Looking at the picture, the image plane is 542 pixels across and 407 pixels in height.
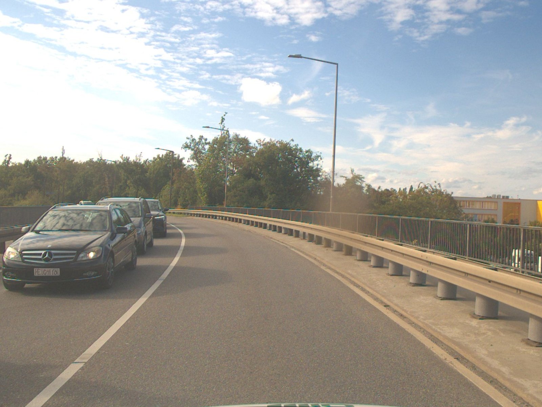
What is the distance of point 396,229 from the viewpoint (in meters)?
19.0

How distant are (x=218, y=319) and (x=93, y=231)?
4.31m

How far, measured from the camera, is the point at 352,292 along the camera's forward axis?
917 centimetres

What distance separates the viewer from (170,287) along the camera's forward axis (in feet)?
32.5

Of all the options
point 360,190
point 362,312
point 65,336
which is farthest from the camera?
point 360,190

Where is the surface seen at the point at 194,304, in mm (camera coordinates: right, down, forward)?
(-1168, 1461, 8354)

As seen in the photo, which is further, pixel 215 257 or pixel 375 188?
pixel 375 188

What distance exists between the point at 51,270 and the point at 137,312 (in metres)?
2.28

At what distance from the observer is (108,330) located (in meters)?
6.64

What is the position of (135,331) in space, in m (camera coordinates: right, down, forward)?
(-1.60, 1.44, 6.49)

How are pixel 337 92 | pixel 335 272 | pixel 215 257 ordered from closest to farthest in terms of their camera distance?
pixel 335 272 < pixel 215 257 < pixel 337 92

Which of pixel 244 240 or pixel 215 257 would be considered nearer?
pixel 215 257

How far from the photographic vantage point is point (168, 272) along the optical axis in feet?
39.4

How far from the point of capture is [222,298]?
28.9ft

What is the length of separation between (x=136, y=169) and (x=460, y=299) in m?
75.2

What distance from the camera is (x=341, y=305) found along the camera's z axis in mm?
8100

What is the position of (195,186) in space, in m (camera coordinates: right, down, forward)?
(-9.77, -2.08, 71.29)

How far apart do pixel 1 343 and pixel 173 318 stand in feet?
6.67

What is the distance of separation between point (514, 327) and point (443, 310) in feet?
3.76

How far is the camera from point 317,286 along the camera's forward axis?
10.1m

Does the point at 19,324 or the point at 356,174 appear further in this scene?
the point at 356,174

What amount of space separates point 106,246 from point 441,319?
5715mm

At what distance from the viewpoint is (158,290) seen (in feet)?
31.7
